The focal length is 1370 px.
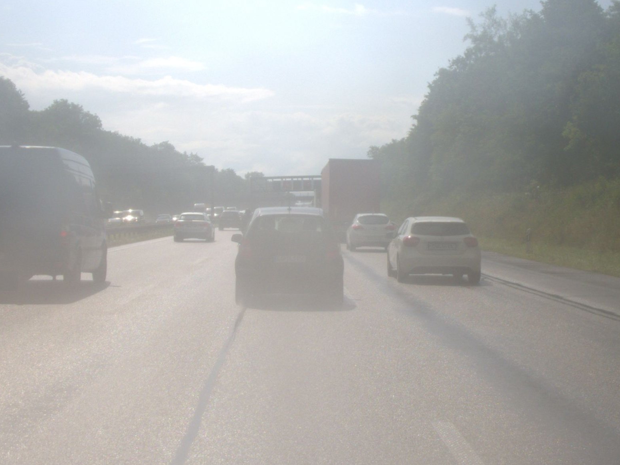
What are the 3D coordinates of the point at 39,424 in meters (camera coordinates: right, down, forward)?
(-1.87, 1.32, 9.45)

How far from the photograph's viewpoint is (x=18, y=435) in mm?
9296

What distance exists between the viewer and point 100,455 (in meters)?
8.24

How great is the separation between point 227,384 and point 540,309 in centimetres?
985

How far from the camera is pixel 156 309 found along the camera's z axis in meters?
20.2

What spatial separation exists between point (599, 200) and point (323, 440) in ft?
180

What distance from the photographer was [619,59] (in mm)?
72767

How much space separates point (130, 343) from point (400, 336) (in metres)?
3.24

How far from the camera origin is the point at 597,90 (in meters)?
69.4

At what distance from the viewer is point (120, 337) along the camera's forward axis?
51.9 feet

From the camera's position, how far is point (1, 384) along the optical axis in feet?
38.4

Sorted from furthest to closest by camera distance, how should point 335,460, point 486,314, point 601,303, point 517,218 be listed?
point 517,218 > point 601,303 > point 486,314 > point 335,460

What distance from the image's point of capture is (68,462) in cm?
818

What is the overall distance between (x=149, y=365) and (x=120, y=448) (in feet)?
15.9

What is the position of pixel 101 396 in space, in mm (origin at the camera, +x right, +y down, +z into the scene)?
(-1693, 1322, 11091)

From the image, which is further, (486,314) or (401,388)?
(486,314)

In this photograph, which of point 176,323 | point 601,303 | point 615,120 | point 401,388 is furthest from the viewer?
point 615,120

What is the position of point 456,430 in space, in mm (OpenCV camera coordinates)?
(1003, 1354, 9409)

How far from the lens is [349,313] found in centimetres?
1970

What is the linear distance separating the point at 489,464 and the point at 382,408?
2.49 metres

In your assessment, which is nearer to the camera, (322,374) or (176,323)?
(322,374)

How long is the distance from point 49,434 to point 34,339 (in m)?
6.52
